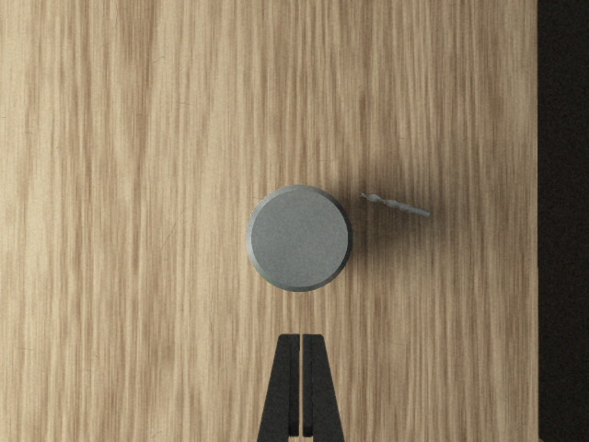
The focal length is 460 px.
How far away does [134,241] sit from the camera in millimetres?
411

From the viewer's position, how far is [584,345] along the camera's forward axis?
76.4 cm

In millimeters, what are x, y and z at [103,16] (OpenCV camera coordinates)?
(-173, -185, 412)

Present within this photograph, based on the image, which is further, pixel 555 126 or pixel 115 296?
pixel 555 126

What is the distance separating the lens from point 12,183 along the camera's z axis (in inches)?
15.95

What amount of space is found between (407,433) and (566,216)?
582 mm

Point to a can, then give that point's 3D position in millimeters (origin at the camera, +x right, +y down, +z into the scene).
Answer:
(299, 238), at (3, 12, 309)

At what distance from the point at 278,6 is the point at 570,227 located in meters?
0.664

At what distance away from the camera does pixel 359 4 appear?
426mm

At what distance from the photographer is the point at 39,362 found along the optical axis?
40.5cm

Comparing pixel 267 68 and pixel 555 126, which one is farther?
pixel 555 126

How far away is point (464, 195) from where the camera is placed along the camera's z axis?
0.429 meters

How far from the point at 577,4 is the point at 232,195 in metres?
0.747

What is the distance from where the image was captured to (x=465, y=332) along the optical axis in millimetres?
428

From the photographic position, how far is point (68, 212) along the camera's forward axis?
40.8cm

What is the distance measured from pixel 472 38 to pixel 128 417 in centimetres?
47.3

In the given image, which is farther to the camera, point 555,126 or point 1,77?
point 555,126

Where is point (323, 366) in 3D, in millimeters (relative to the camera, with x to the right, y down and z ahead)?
(7, 37, 116)
